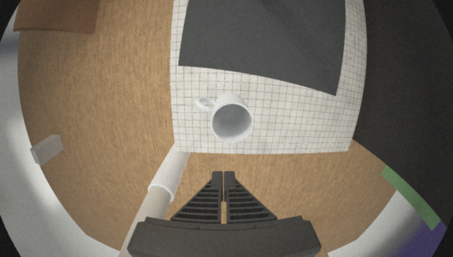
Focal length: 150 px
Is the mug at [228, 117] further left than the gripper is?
no
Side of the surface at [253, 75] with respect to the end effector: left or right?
Confirmed: right.
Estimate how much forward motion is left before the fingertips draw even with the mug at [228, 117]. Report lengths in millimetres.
216 millimetres along the approach axis.
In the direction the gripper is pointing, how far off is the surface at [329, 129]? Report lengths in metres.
0.217 metres ahead.
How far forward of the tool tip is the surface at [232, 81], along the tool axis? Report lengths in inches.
The surface at [232, 81]: 8.7 inches.
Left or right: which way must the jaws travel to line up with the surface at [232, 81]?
The surface at [232, 81]? right.
